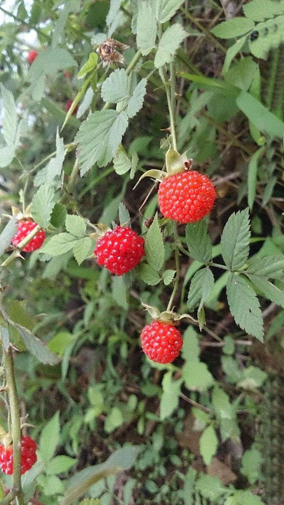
Before I go further, how long is the calyx on berry located at (170, 166)? Report lengths in inches. Roughly is fine. Answer in a sentence.
=> The estimate for the length of the calyx on berry located at (170, 166) is 1 inch.
How far into the scene is the dried flower bud, counting from the camera? Report lengths in inches. Roughly is fine. Answer in a sentence.
=> The camera sees the dried flower bud at a depth of 8 inches.
How long is the green leaf located at (244, 306) physically? Report lengths in inches. Roughly is fine. Answer in a sentence.
=> Taking its longest dimension, the green leaf located at (244, 306) measures about 1 inch.
Is the dried flower bud more than 1 inch in width? Write 1 for yes and 0 for no.
=> 0
